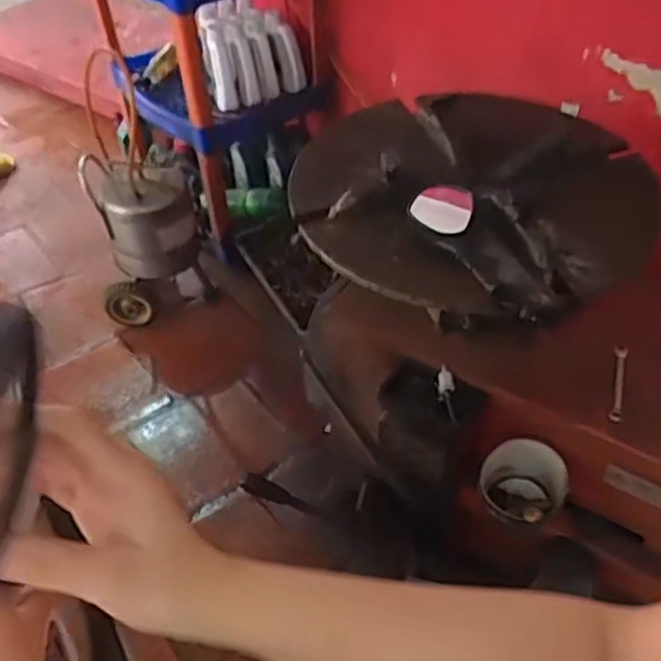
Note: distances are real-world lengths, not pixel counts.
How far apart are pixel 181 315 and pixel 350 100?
739mm

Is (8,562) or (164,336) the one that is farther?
(164,336)

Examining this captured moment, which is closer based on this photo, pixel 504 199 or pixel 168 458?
pixel 504 199

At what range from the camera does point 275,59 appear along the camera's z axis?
2.11 metres

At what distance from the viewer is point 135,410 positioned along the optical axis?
5.804ft

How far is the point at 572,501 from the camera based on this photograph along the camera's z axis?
42.41 inches

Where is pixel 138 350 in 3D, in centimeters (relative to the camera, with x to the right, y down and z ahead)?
(-52.1, 5.8, 203.3)

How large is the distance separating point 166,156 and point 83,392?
2.408 feet

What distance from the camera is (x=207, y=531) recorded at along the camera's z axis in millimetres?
1561

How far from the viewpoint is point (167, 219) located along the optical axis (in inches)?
71.71

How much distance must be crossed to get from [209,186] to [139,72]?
0.43 m

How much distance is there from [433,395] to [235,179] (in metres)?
1.32

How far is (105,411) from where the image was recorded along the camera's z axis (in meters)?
1.82

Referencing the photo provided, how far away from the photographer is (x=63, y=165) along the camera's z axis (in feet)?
8.70

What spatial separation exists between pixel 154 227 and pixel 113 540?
1588 millimetres

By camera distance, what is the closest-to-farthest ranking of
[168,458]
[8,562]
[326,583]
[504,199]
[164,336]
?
[8,562] → [326,583] → [504,199] → [168,458] → [164,336]

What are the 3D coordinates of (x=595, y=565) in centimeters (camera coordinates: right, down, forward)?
(40.3, 35.7, 105.4)

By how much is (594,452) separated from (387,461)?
316mm

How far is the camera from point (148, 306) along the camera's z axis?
1951 millimetres

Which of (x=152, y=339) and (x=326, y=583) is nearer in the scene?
(x=326, y=583)

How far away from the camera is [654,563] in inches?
40.47

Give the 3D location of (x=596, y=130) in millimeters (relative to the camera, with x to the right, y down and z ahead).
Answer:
(416, -312, 1126)

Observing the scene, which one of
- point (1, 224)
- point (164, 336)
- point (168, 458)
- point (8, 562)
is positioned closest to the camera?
point (8, 562)
